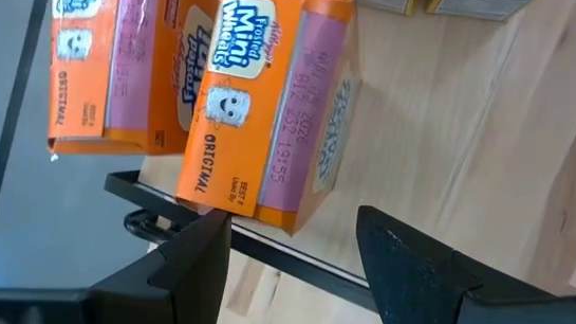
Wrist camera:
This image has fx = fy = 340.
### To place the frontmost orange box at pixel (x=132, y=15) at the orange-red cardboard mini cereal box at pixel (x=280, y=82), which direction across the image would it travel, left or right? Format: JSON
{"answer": "right"}

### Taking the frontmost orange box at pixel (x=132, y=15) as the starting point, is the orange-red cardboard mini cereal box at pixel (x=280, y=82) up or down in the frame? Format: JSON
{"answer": "down"}

